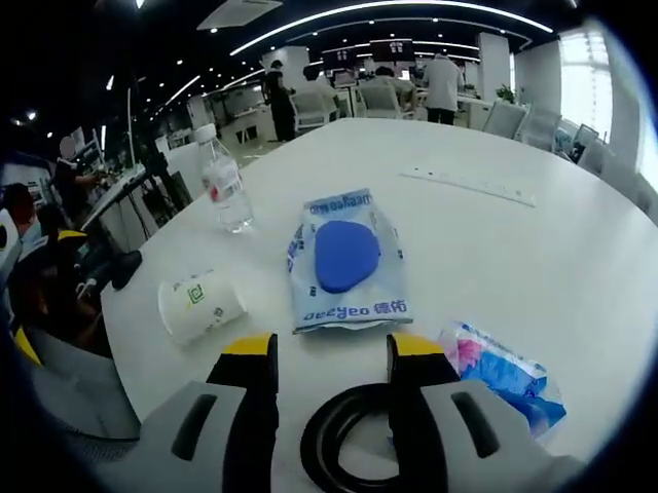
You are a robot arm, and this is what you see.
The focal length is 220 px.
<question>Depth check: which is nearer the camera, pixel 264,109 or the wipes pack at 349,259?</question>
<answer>The wipes pack at 349,259</answer>
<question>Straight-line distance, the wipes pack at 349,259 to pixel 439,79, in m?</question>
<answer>Around 2.575 meters</answer>
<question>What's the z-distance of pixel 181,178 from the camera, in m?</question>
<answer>Around 1.480 meters</answer>
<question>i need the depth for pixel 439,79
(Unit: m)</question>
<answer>Around 1.665 meters</answer>
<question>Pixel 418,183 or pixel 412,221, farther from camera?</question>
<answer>Pixel 418,183</answer>
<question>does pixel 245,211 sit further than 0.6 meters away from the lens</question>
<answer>No</answer>
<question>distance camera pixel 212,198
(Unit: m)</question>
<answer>Around 0.287 meters</answer>
